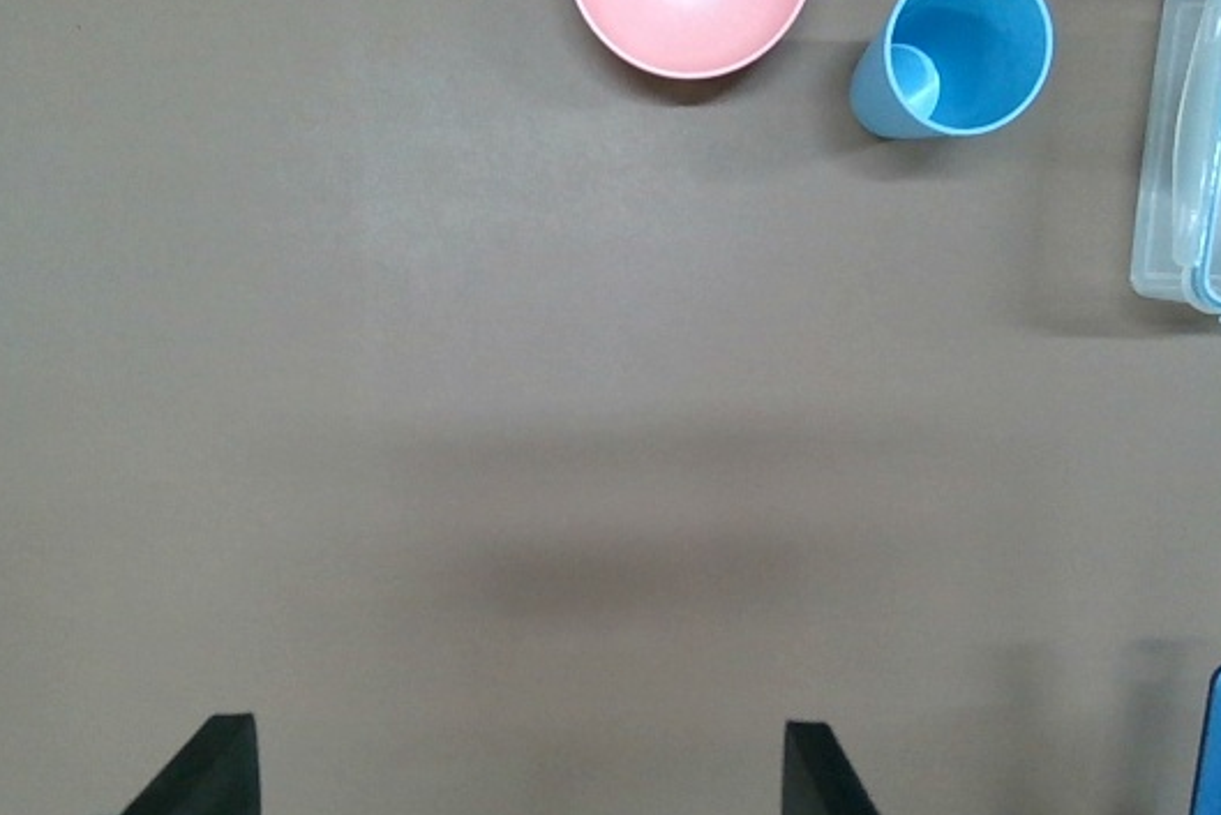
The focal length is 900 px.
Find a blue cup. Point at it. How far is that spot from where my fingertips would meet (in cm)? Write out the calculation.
Where the fingertips would meet: pixel (528, 739), depth ≈ 16.4 cm
Blue cup: pixel (959, 63), depth ≈ 51.4 cm
Forward = object depth − fingertip depth = 51.4 − 16.4 = 35.0 cm
Right of the fingertips ≈ 22.6 cm
Down from the fingertips ≈ -26.3 cm
Total distance = √(forward² + right² + down²) = √(35.0² + 22.6² + (-26.3)²) = 49.3 cm
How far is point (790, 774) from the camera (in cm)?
14.1
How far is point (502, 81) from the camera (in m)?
0.538
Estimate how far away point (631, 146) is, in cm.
54.5
